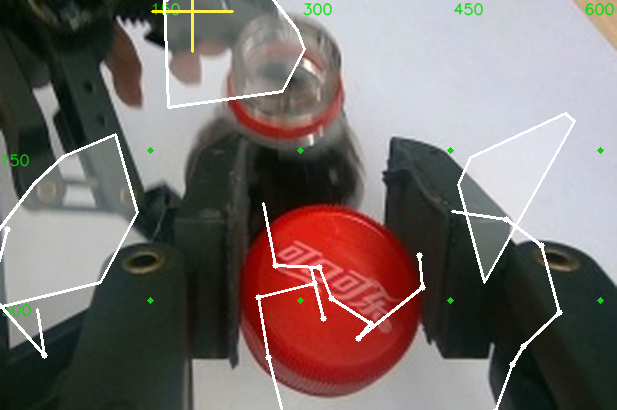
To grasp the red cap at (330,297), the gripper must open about 2.6 cm.
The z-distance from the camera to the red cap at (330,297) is 6.9 cm.
